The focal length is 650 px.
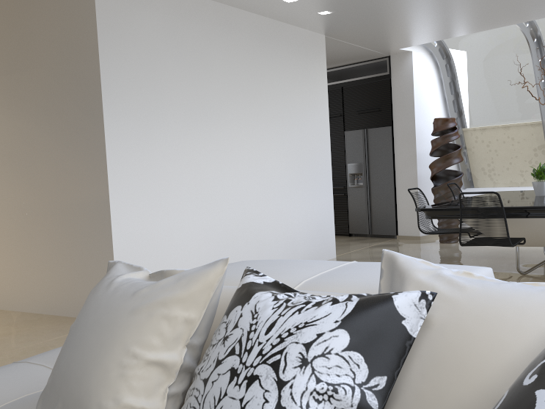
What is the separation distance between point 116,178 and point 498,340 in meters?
4.61

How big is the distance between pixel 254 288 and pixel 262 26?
6.13 metres

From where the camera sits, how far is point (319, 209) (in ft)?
27.0

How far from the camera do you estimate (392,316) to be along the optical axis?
1250 mm

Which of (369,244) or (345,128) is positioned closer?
(369,244)

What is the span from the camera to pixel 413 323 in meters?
1.24

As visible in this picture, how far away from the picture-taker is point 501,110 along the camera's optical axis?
10152 mm

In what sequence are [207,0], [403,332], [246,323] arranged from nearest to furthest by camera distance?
1. [403,332]
2. [246,323]
3. [207,0]

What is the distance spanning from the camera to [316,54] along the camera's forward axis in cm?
825

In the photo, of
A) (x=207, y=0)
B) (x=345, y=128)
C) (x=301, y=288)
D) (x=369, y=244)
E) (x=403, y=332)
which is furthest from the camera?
(x=345, y=128)

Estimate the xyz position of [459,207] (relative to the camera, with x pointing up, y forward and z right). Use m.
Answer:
(-0.03, 5.81, 1.69)

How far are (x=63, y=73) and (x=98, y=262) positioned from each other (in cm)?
162

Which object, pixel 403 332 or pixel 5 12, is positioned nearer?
pixel 403 332

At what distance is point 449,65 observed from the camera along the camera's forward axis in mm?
10449

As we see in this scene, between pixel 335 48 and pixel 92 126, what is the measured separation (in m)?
4.89

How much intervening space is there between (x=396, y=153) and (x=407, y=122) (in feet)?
1.71

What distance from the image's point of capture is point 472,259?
7.70 m

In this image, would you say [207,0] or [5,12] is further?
[207,0]

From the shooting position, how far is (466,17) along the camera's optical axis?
7.78m

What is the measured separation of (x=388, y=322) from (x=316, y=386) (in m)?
0.19

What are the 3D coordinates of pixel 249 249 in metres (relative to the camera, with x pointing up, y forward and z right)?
(-0.48, 6.97, -0.24)

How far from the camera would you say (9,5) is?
5.89 metres

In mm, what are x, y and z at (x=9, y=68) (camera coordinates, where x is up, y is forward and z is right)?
(1217, 5952, -2355)
